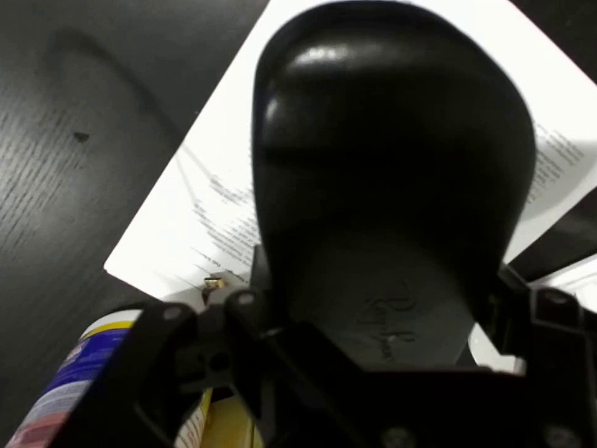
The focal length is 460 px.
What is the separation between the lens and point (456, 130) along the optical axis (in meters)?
0.108

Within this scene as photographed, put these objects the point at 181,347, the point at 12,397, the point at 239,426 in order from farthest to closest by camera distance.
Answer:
the point at 12,397, the point at 239,426, the point at 181,347

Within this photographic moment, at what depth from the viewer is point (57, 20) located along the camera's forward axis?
254 mm

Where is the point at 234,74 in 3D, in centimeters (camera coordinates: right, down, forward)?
(-3.7, -8.6, 26.3)

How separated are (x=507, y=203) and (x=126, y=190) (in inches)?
9.57

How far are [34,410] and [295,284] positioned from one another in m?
0.226

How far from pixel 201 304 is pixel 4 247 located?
0.469 ft

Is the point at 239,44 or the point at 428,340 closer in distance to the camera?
the point at 428,340

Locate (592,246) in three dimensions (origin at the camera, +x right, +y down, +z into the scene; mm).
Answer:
(198, 15, 311)

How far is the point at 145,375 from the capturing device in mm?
90

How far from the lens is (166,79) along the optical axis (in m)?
0.267

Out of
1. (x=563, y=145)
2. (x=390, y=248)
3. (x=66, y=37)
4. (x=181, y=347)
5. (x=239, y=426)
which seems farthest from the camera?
(x=239, y=426)

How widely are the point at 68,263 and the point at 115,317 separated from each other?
5.1 cm

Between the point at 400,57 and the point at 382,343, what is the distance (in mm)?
93

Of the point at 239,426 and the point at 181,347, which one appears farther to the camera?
the point at 239,426

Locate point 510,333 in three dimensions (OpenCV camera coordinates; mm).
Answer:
(61, 32, 133)

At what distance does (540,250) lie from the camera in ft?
1.022

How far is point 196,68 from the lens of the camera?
265 mm

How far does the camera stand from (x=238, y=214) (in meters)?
0.301

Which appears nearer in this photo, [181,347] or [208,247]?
[181,347]

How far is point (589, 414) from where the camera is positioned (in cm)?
7.5

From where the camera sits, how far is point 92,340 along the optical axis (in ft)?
1.013

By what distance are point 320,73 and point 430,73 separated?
2.4 cm
